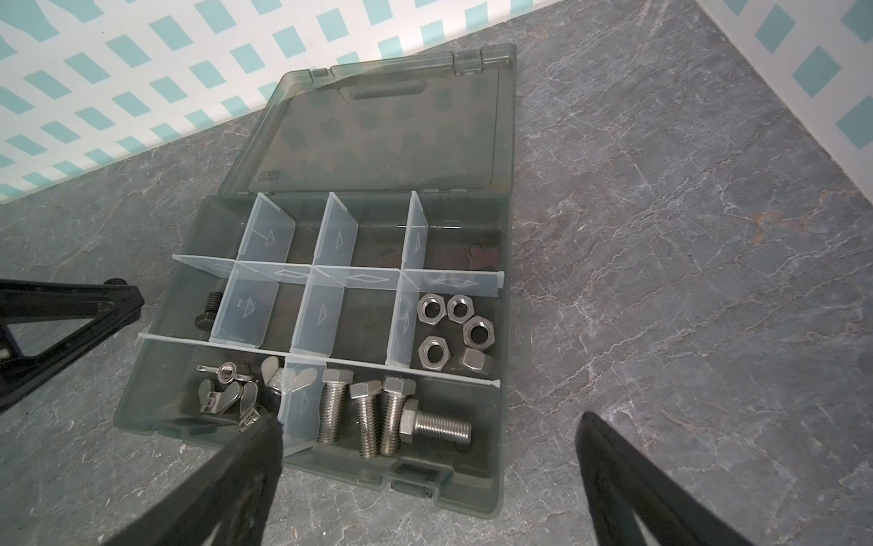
Right or left — which way should the gripper go to line up with the lid? left
If the fingertips moved straight toward the silver nut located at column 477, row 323 and could travel 300 mm, would they reach it? Answer yes or no. yes
Direction in the image for moving the lid to the silver nut? Answer up or down. down
